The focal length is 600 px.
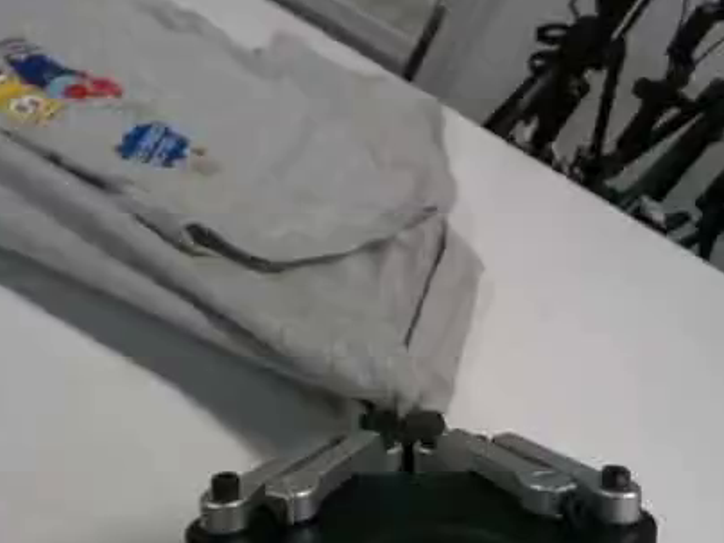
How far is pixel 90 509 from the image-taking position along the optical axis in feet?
0.642

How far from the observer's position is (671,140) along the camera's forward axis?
1.086 metres

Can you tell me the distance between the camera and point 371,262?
34.8 centimetres

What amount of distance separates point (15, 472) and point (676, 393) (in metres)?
0.395

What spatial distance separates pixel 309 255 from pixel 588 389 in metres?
0.194

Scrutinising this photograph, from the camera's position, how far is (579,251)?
1.673 ft

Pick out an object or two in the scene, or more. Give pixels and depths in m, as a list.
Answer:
- shirt (253, 172): 0.369 m

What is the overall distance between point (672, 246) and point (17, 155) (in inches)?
23.39

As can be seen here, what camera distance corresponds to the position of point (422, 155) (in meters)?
0.482

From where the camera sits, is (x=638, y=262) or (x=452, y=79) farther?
(x=452, y=79)

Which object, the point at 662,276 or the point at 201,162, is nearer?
the point at 201,162

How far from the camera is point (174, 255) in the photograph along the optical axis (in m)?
0.274

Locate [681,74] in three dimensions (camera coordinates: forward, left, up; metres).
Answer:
(0.976, -0.535, 0.329)

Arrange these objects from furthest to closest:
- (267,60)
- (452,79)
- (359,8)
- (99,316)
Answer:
(452,79) → (359,8) → (267,60) → (99,316)

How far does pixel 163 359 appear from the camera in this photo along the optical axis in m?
0.250

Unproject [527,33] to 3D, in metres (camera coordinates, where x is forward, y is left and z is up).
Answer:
(1.333, -0.373, 0.533)

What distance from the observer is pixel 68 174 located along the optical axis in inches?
11.49

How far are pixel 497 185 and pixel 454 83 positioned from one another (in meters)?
0.965
